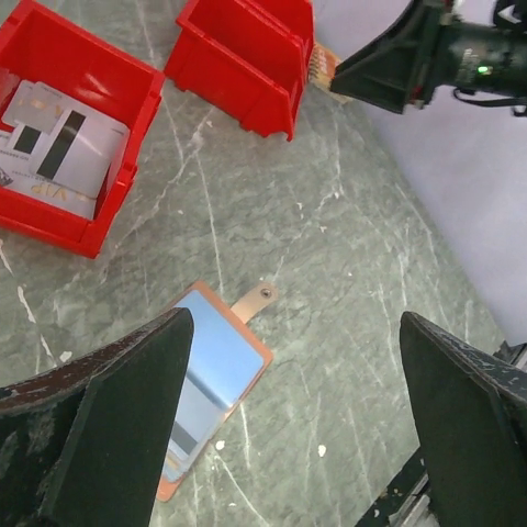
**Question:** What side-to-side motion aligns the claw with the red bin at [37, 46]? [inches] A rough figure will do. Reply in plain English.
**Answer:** For the fingers to line up with the red bin at [37, 46], the hand should shift 9 inches left.

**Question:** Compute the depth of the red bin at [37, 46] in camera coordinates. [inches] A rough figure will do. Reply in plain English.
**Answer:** The estimated depth of the red bin at [37, 46] from the camera is 14 inches.

